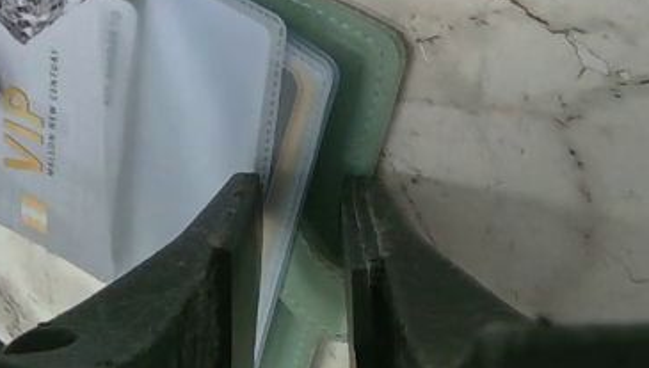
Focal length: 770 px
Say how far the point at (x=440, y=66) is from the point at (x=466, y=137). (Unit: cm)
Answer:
1.3 centimeters
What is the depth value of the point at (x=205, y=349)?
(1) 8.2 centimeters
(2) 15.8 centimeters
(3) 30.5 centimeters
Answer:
1
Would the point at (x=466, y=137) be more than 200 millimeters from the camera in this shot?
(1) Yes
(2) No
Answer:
2
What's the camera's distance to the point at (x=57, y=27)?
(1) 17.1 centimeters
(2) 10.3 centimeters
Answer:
1
